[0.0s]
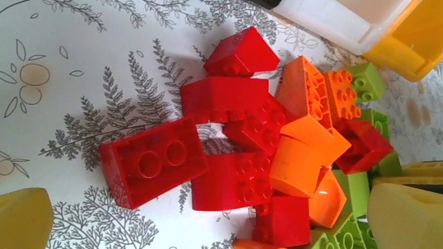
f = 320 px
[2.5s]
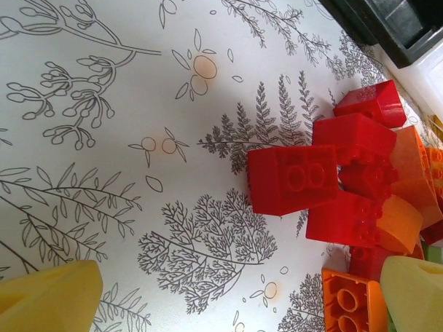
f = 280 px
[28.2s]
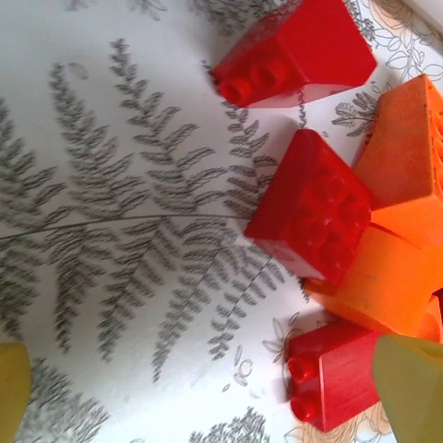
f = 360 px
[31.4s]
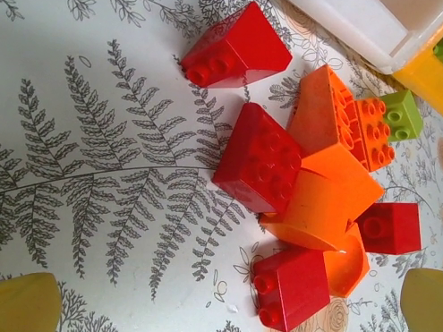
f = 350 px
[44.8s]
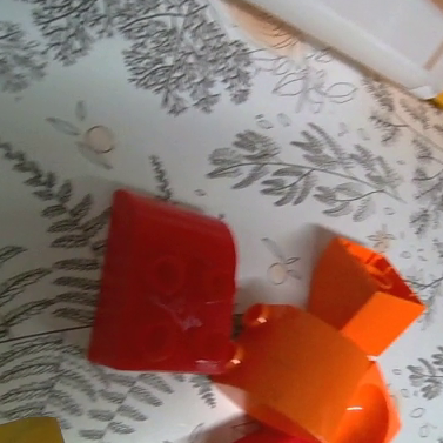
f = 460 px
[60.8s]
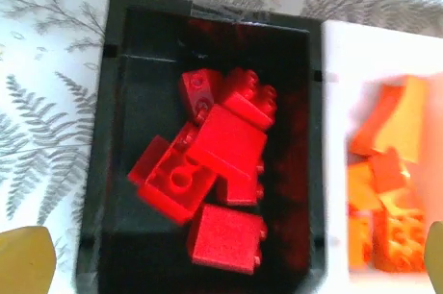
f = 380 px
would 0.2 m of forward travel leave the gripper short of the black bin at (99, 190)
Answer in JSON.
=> {"value": false}
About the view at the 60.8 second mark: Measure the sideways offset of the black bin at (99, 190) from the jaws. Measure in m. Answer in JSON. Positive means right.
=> {"right_m": -0.06}
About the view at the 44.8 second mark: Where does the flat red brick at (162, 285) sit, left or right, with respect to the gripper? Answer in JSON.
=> {"value": "left"}
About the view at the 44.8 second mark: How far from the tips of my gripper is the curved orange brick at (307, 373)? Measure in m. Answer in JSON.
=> {"value_m": 0.04}
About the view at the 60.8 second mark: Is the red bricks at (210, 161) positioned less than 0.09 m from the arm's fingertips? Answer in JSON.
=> {"value": false}
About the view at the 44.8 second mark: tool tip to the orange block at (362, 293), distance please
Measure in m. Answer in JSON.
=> {"value_m": 0.07}
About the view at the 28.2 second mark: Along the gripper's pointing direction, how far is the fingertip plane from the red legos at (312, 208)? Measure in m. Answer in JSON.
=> {"value_m": 0.04}
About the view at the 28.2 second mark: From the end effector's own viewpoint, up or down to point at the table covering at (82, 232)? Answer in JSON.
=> {"value": "up"}
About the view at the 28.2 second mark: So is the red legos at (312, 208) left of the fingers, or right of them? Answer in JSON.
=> {"value": "right"}
